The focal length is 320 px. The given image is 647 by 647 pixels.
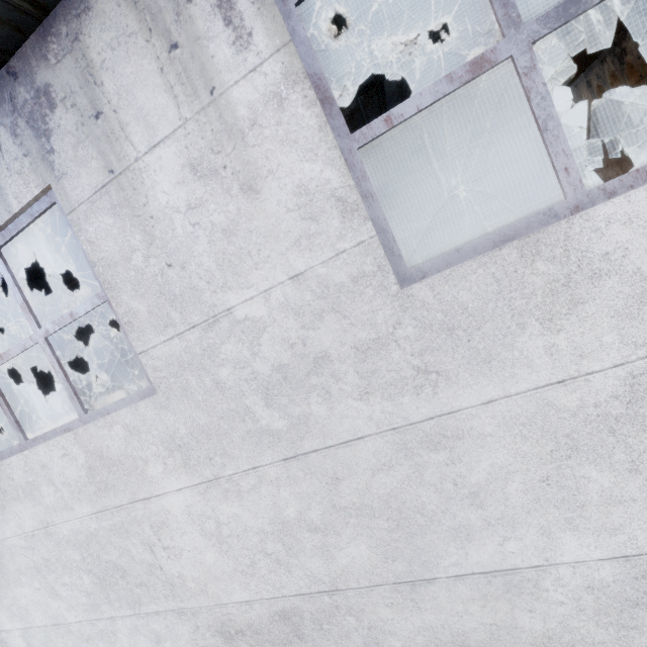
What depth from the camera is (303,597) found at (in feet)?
10.1

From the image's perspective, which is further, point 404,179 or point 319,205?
point 404,179

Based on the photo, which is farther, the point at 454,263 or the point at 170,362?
the point at 170,362

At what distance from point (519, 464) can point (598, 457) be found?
48 cm

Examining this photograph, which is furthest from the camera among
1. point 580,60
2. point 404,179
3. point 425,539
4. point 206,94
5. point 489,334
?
point 404,179

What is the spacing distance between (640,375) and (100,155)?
421cm

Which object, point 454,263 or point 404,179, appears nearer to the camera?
point 454,263

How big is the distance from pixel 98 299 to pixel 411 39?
6414 mm

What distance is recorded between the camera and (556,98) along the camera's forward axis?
38.8 ft

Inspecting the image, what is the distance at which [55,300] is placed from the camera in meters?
9.20

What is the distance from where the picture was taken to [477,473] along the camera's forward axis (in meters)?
2.38

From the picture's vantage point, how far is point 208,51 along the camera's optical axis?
7.45ft

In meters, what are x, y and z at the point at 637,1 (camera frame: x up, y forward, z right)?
(7.42, 7.45, 7.23)

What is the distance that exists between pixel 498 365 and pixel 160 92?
10.3ft

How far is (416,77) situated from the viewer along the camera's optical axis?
718cm

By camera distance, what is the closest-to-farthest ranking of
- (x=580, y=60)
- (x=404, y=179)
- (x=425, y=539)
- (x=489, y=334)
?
(x=489, y=334) < (x=425, y=539) < (x=580, y=60) < (x=404, y=179)

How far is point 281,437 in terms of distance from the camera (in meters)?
2.77

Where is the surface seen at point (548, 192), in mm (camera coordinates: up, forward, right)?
(6200, 15320, 10652)

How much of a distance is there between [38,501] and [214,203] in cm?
422

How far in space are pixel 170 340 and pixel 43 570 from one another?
3.95 meters

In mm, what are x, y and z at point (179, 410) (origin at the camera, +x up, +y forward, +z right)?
(-812, 3004, -1338)

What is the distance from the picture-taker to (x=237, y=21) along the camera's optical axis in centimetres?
218

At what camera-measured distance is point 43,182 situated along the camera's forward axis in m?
2.88
